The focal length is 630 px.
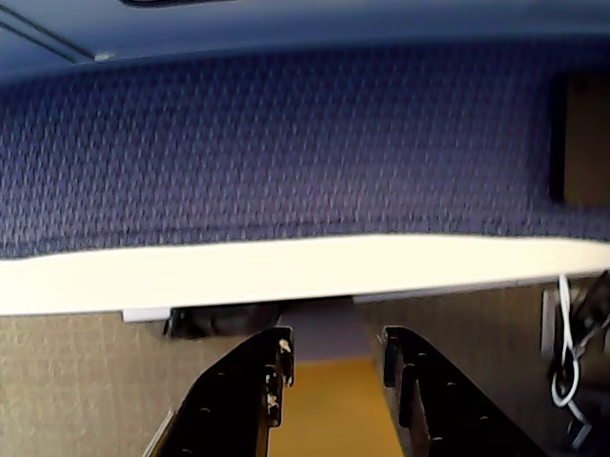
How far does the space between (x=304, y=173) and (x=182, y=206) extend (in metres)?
0.05

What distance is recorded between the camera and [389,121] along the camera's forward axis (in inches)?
9.69

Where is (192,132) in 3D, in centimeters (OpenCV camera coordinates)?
(-5.4, -3.7, 24.7)

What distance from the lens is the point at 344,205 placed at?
0.832 feet

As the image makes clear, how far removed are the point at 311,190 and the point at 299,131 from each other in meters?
0.02

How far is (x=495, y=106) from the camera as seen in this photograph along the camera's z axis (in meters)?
0.25

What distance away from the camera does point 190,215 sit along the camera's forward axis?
0.831 feet

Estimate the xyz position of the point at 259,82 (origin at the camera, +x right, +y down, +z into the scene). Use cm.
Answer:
(-2.7, -5.6, 24.4)

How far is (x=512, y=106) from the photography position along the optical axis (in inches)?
9.69

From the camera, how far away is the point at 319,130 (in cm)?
24.7

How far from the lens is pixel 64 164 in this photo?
0.25 m

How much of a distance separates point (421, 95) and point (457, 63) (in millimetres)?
19

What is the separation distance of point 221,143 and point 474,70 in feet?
0.34

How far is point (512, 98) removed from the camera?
0.25m

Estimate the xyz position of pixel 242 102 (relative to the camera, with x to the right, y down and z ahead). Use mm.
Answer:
(-33, -49, 245)

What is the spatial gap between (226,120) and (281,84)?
0.03 meters

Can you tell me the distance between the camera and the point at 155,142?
0.812 ft

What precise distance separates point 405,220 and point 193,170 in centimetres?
8.8
